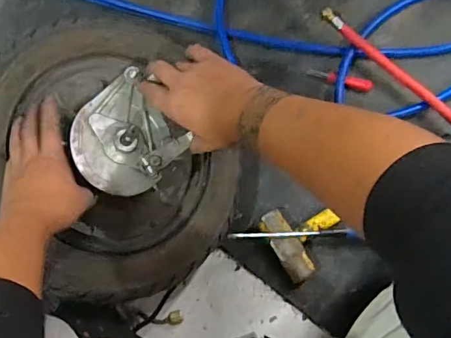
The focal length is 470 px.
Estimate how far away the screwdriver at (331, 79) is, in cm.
72.2
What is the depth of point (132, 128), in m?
0.550
